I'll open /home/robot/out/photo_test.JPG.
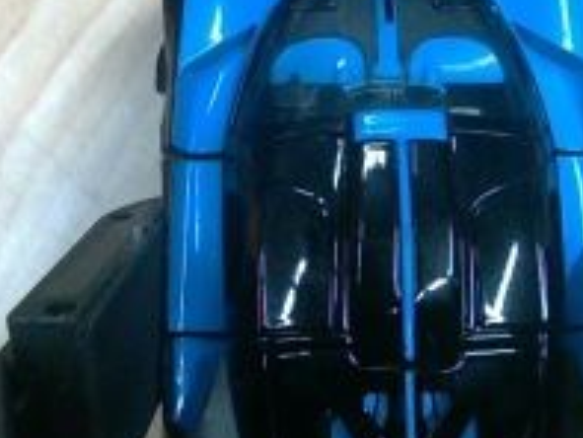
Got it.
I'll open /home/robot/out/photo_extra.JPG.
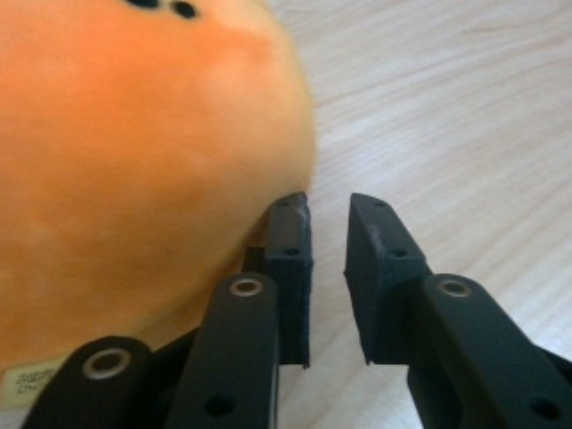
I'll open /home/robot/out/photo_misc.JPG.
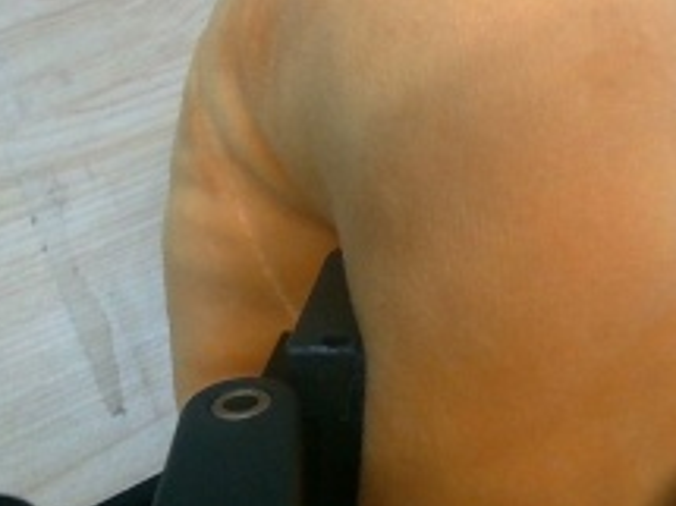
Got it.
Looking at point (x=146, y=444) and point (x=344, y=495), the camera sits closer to point (x=344, y=495).
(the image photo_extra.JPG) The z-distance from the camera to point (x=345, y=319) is 145 millimetres.
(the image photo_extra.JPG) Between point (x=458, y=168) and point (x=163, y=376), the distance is 157 millimetres.
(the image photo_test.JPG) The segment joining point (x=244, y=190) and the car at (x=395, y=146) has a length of 20 millimetres.
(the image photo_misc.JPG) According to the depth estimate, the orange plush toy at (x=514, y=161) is 69 millimetres from the camera.
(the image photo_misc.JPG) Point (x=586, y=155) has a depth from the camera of 68 millimetres.
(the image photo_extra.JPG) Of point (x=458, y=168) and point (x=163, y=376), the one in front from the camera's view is point (x=163, y=376).
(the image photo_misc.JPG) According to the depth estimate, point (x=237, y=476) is 64 millimetres from the camera.
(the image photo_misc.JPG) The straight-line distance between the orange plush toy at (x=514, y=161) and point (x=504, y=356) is 20 millimetres.
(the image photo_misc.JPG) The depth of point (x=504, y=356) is 69 millimetres.
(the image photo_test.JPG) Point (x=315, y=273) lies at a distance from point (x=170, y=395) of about 24 millimetres.
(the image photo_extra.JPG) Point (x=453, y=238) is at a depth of 160 millimetres.
